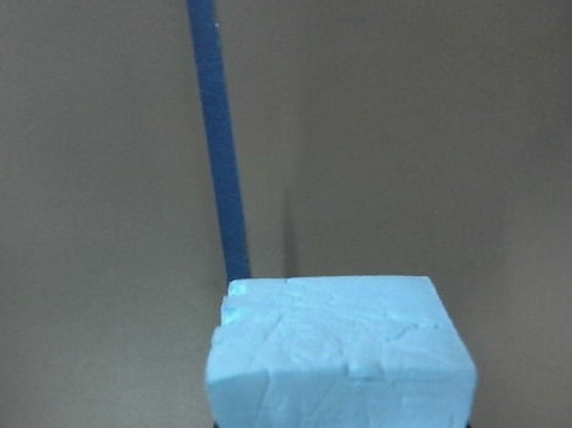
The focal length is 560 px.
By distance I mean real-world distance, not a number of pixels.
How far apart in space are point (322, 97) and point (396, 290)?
0.08 meters

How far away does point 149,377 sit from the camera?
22.7 cm

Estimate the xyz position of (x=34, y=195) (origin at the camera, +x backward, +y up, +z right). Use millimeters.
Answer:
(-218, 7, -97)

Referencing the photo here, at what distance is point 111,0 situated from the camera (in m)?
0.20

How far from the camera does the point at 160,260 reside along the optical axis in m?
0.22

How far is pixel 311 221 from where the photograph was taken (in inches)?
8.39

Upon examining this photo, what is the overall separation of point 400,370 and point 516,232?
11.4 centimetres

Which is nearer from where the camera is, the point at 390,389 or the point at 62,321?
the point at 390,389

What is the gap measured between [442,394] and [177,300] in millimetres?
129

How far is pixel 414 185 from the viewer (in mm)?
209

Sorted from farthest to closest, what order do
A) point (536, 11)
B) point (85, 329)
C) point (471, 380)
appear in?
point (85, 329) → point (536, 11) → point (471, 380)

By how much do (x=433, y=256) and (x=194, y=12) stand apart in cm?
12.5

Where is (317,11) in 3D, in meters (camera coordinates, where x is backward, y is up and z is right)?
(-0.201, 0.072, 0.011)

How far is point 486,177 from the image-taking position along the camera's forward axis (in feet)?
0.68

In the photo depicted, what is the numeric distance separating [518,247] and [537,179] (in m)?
0.03

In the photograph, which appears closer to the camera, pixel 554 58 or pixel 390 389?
pixel 390 389

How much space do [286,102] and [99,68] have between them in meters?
0.07

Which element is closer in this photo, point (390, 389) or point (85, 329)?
point (390, 389)

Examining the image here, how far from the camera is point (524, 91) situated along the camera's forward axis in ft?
0.66

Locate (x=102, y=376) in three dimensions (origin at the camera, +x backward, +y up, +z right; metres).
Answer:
(-0.228, -0.066, -0.075)

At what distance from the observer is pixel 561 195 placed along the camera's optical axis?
206 millimetres

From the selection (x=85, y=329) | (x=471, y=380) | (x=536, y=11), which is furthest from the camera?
(x=85, y=329)

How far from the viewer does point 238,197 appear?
0.700 feet
